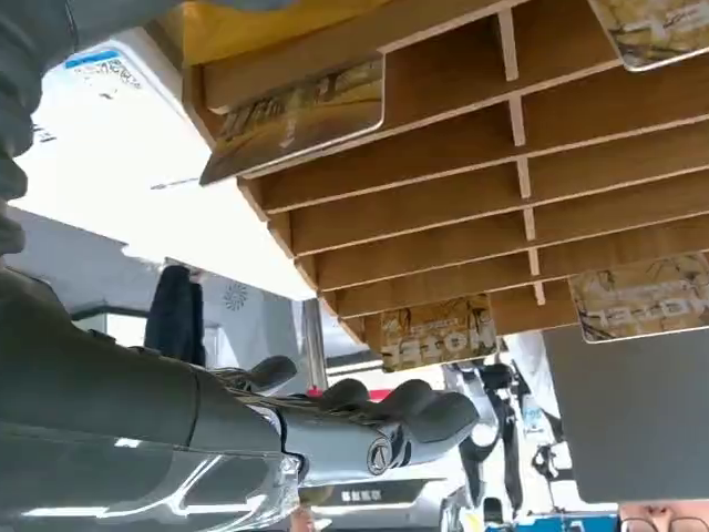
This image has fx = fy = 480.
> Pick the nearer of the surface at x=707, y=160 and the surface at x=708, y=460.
The surface at x=707, y=160.
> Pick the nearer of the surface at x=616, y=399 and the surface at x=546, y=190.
The surface at x=546, y=190.
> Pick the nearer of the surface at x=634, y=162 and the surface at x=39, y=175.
The surface at x=634, y=162.
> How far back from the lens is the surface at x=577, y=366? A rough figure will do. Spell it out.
Thirty-four centimetres.
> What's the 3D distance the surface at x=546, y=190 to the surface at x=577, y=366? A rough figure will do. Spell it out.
Twenty-one centimetres.
